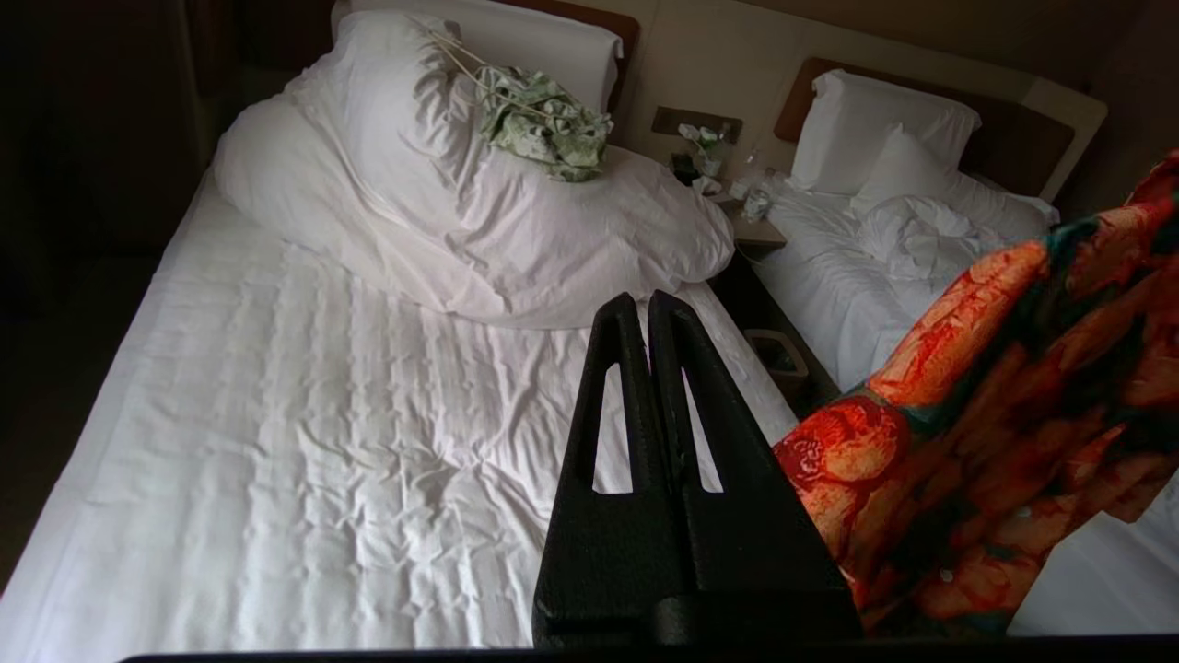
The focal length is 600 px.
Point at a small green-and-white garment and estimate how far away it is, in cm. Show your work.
Location: (558, 139)
Opposite edges: (483, 89), (603, 156)
Size in pixels = sqrt((603 - 483)^2 + (156 - 89)^2) = 137 px
Actual size ≈ 26.3 cm
Depth = focal length * actual size / size in pixels = 600 * 26.3 / 137 = 115.2 cm
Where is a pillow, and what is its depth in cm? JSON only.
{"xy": [861, 104], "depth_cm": 209.6}
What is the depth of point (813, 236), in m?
1.91
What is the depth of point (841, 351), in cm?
174.0
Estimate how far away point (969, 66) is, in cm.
228.6
